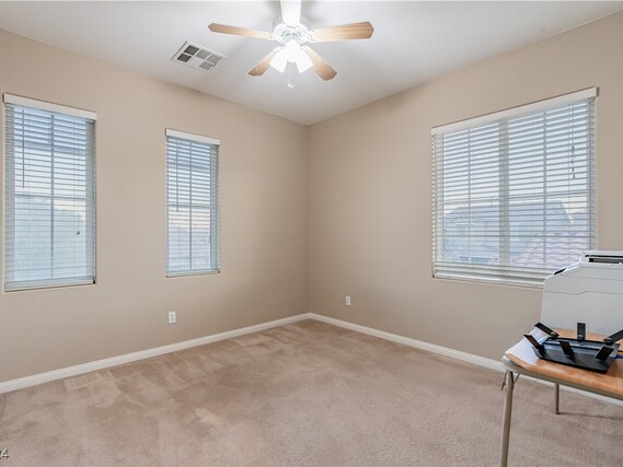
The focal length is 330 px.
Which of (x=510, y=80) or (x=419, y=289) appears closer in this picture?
(x=510, y=80)

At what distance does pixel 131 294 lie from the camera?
3.10m

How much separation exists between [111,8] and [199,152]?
5.11 feet

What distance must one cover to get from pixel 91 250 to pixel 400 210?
10.1 ft

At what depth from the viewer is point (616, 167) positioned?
2.46 metres

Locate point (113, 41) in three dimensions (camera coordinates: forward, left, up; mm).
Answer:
(2620, 1604, 1557)

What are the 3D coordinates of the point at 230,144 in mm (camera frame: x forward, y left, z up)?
(3884, 961, 1045)

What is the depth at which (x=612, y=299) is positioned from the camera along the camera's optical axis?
1.74 meters

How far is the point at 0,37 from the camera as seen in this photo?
242 centimetres

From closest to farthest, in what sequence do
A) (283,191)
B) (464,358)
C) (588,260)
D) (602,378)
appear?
1. (602,378)
2. (588,260)
3. (464,358)
4. (283,191)

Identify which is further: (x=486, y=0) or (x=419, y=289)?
(x=419, y=289)

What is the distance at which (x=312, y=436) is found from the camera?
200cm

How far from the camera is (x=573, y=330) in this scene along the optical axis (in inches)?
72.1

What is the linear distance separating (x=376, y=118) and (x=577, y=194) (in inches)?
82.8

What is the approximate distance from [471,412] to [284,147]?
3548 millimetres

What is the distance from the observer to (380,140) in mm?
3908

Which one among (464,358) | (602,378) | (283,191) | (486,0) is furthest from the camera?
(283,191)

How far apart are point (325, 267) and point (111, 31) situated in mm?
3378

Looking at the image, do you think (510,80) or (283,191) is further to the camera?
(283,191)

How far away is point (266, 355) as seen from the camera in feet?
10.8

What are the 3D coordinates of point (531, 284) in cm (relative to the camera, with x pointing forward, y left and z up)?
(284, -181, -43)

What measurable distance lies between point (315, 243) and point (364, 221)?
0.88 m

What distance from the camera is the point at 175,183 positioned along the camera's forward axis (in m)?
3.46
